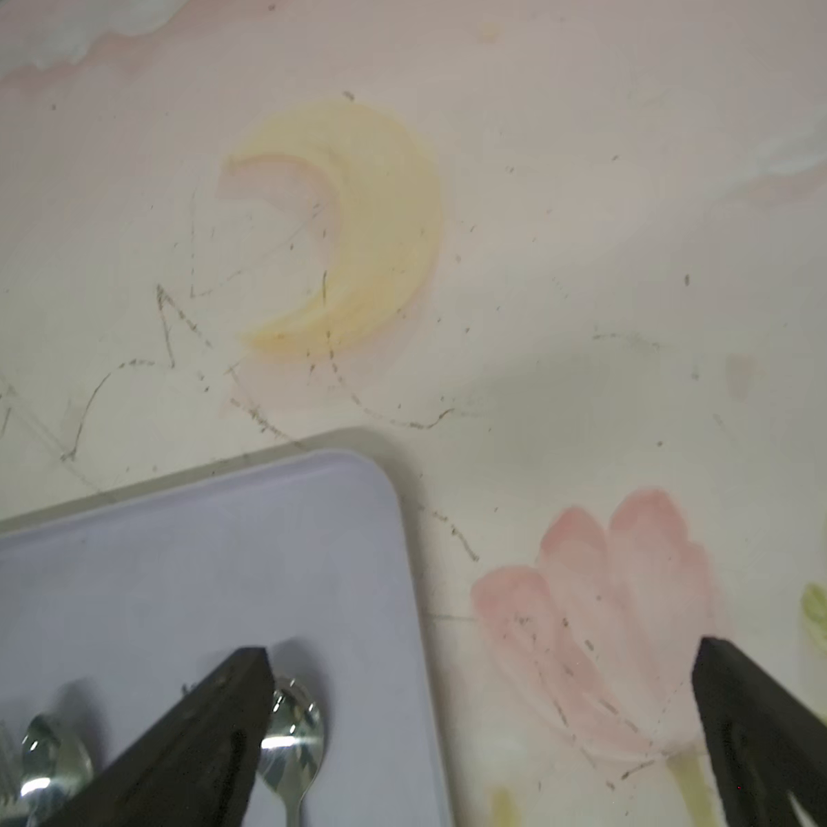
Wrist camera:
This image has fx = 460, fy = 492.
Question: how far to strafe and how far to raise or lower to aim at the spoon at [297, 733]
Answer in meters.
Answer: 0.08 metres to the left / 0.13 metres down.

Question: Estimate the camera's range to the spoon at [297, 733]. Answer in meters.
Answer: 0.21 metres.

